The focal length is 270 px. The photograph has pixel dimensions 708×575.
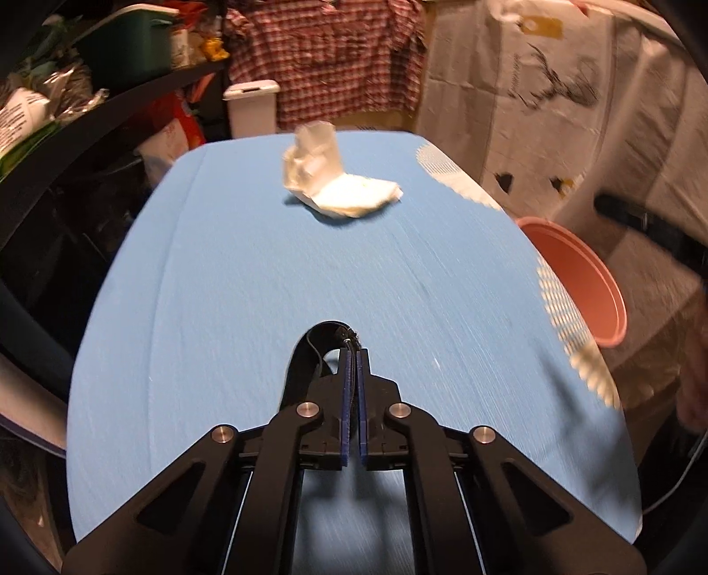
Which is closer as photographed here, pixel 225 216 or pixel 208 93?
pixel 225 216

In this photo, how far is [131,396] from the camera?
12.9 centimetres

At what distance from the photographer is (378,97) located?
978 mm

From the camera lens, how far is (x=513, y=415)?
0.150 meters

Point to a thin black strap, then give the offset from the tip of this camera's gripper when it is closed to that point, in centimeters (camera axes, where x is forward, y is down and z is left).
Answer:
(305, 367), offset (0.7, 0.7, 2.5)

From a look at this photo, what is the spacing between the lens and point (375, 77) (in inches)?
35.67

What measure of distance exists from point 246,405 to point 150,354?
3.38 inches

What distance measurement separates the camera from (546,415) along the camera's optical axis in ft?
0.489

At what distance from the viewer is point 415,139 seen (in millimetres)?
459

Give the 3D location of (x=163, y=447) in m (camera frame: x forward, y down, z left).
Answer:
(0.115, 0.097, 0.117)

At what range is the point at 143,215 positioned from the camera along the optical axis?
0.829 ft

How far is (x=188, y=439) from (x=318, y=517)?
0.088 metres

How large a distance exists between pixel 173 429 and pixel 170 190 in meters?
0.307

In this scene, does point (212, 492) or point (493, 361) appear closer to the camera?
point (212, 492)

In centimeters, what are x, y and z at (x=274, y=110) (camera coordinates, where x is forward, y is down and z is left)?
(79.5, -63.5, 28.6)

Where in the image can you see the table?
(199, 310)

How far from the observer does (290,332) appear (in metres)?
0.180

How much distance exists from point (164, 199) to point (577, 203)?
676 mm
